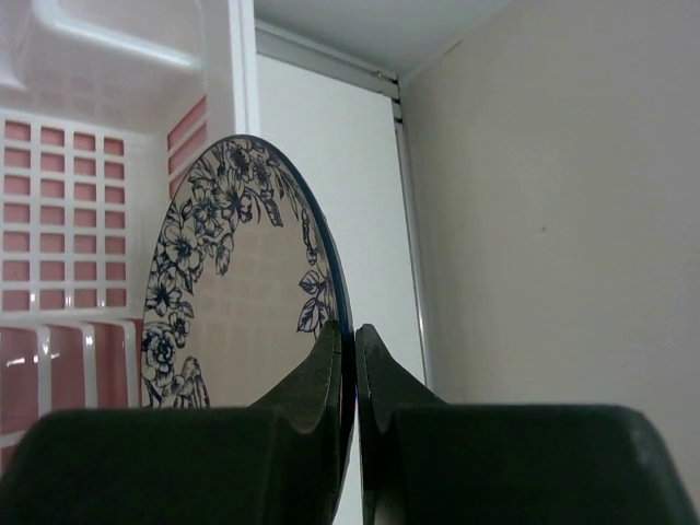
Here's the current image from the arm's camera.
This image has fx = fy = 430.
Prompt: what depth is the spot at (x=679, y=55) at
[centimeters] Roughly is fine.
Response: Looks like 38 cm.

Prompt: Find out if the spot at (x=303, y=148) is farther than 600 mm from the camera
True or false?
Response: false

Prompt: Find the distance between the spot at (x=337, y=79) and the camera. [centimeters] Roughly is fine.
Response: Somewhere near 54 cm.

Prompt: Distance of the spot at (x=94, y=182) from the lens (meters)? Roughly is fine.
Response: That's 0.33 m.

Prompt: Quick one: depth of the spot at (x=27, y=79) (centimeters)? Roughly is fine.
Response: About 28 cm from the camera.

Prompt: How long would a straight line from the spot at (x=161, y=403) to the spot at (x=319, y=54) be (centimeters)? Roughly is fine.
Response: Looks like 44 cm.

